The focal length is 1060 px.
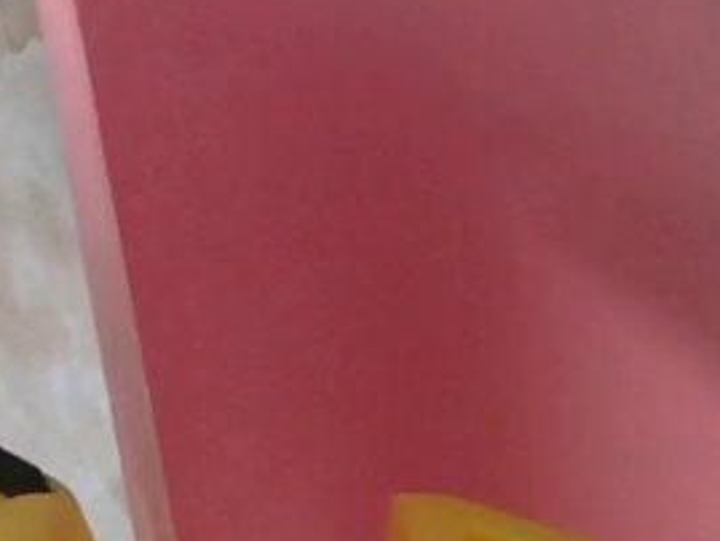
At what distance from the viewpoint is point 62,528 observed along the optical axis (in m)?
0.083

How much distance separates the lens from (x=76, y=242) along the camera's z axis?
22.5 centimetres

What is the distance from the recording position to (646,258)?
0.097 meters

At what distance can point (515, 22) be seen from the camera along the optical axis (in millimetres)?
91

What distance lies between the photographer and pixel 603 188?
0.096 meters
